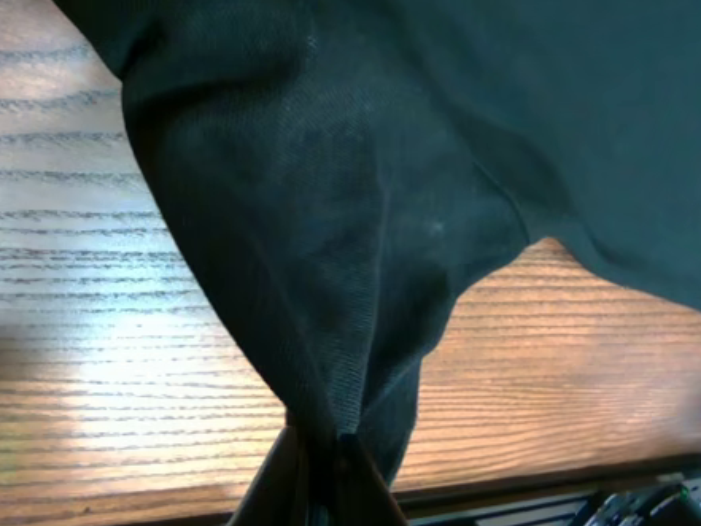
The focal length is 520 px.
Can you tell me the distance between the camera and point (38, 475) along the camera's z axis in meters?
0.19

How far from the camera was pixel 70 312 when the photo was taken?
162mm

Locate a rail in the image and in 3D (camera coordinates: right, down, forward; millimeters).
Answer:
(576, 517), at (181, 204, 419)

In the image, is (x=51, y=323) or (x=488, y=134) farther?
(x=488, y=134)

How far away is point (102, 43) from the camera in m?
0.13

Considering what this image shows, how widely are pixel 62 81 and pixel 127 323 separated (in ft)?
0.26

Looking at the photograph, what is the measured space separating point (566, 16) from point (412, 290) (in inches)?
4.76

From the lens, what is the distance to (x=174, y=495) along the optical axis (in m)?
0.23

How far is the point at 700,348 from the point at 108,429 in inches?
16.45

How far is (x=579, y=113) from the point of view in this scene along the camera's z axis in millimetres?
226

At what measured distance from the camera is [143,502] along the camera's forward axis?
221 mm

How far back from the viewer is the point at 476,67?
0.628 feet

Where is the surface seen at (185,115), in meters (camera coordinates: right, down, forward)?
(-0.047, -0.042, 0.146)

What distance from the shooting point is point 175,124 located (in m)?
0.14

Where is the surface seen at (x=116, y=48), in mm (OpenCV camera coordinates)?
(-61, -56, 131)

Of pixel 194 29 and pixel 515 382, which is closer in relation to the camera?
pixel 194 29

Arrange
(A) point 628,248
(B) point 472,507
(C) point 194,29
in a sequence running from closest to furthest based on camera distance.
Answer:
(C) point 194,29
(A) point 628,248
(B) point 472,507

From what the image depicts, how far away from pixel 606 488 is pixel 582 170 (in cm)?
29.0

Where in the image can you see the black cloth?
(337,255)
